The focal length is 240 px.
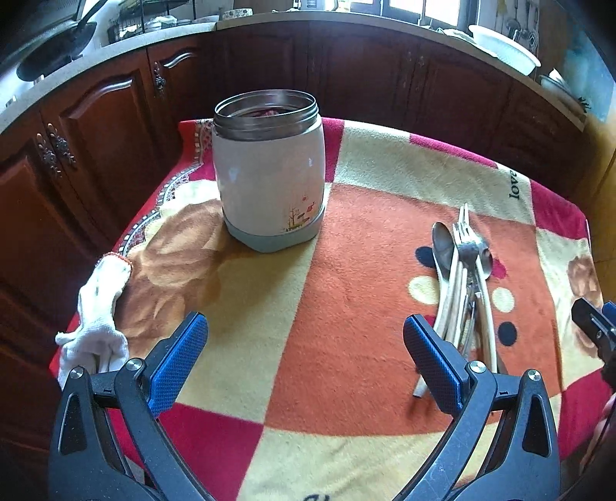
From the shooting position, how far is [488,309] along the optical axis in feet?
0.567

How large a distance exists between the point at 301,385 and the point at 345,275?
10.4 cm

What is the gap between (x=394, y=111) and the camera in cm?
79.1

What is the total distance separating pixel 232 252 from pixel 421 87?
3.049 ft

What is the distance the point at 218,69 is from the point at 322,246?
105.0 cm

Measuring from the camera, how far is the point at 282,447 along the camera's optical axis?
0.412 ft

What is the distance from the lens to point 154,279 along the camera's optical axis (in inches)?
8.08

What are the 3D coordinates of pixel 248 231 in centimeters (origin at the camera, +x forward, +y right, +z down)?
(21.0, -5.1, -1.9)

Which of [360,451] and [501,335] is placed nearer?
[360,451]

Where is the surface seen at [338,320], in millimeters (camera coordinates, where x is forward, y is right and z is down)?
(188, 28, 56)

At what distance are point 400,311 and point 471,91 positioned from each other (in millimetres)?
962

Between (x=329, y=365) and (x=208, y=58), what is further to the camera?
(x=208, y=58)

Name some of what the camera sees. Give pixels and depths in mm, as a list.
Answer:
- open jar (269, 169): 162 mm

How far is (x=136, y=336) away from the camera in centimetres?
16.7

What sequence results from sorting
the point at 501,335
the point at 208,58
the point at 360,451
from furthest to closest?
the point at 208,58 → the point at 501,335 → the point at 360,451

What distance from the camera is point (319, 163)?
0.607 feet

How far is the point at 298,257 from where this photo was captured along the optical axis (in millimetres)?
225

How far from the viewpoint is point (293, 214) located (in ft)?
0.649
